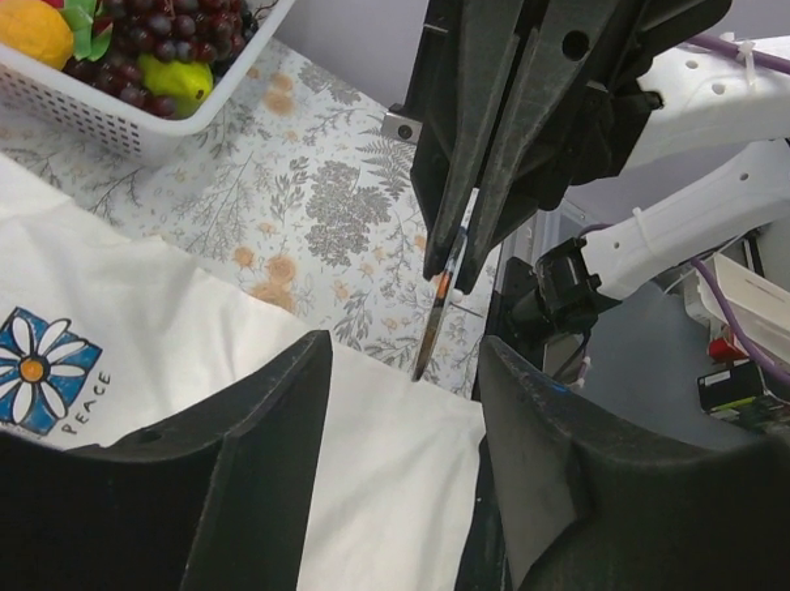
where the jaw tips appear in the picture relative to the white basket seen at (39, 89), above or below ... below
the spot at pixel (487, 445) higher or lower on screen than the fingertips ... lower
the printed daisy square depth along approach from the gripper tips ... 115 millimetres
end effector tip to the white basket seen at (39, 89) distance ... 450 millimetres
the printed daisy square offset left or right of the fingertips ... 272 millimetres to the left
